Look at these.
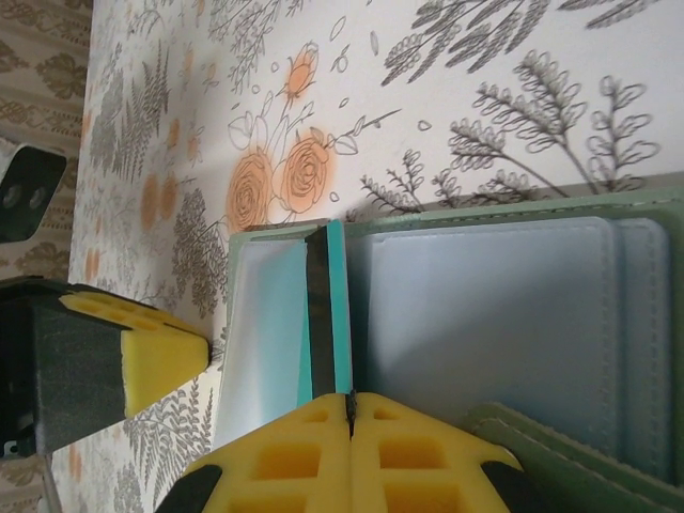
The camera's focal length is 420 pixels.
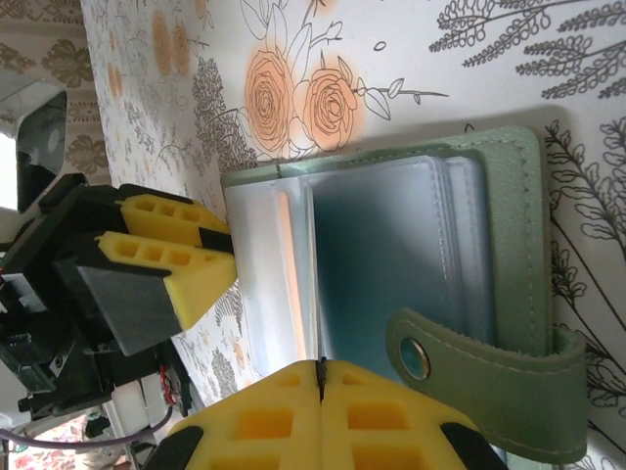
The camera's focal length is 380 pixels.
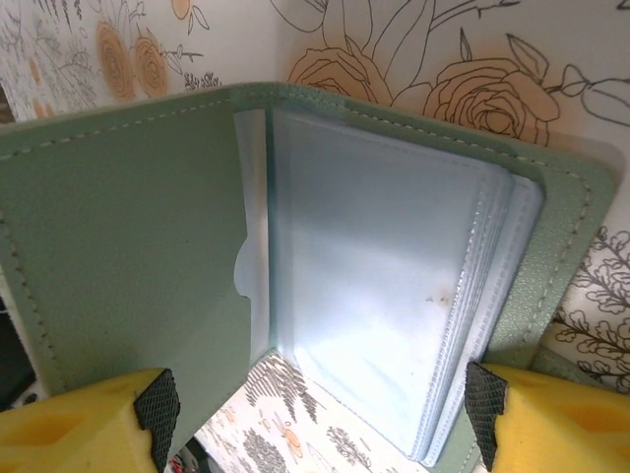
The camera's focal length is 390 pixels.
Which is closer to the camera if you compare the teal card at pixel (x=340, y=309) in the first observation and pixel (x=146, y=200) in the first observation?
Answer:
teal card at pixel (x=340, y=309) in the first observation
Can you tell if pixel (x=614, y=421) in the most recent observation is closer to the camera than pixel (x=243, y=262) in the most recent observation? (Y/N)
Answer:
Y
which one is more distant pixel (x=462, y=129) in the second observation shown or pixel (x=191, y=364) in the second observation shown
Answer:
pixel (x=191, y=364) in the second observation shown
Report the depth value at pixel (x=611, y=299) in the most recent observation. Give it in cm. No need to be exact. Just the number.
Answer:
7
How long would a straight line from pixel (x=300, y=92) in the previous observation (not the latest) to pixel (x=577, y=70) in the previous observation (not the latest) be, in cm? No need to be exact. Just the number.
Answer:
9
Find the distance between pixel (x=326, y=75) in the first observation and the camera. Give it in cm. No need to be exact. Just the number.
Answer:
14
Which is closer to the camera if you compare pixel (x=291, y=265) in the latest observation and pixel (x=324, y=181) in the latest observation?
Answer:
pixel (x=324, y=181) in the latest observation
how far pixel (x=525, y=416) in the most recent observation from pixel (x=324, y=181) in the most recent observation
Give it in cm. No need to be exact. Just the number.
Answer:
7
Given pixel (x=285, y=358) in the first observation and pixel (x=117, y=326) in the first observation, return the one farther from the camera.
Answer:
pixel (x=117, y=326) in the first observation
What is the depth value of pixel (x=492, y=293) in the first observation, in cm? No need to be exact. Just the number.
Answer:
9
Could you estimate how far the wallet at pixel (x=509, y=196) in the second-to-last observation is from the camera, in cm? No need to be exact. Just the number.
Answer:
8
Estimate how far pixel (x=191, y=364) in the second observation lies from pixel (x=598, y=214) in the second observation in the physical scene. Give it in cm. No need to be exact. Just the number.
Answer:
39
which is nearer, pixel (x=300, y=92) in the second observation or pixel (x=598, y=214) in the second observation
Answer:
pixel (x=598, y=214) in the second observation
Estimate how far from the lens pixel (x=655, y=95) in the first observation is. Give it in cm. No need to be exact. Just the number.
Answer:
7
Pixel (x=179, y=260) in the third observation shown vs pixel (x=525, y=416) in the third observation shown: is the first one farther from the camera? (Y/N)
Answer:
Y
